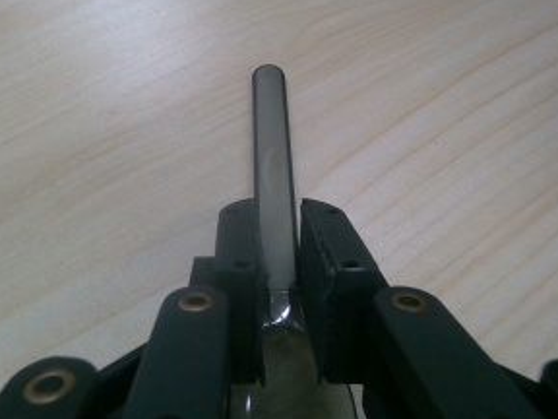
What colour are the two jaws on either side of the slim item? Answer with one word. Black
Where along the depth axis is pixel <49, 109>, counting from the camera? The depth is 0.137 meters.
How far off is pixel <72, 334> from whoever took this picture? Somewhere near 0.103 meters.
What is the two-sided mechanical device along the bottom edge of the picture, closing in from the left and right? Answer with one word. Gripper
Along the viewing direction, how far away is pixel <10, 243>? The camera is 0.112 meters from pixel <10, 243>.
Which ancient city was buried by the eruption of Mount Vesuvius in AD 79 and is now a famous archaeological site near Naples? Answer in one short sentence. The city was Pompeii.
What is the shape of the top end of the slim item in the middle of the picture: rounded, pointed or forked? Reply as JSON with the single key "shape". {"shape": "rounded"}
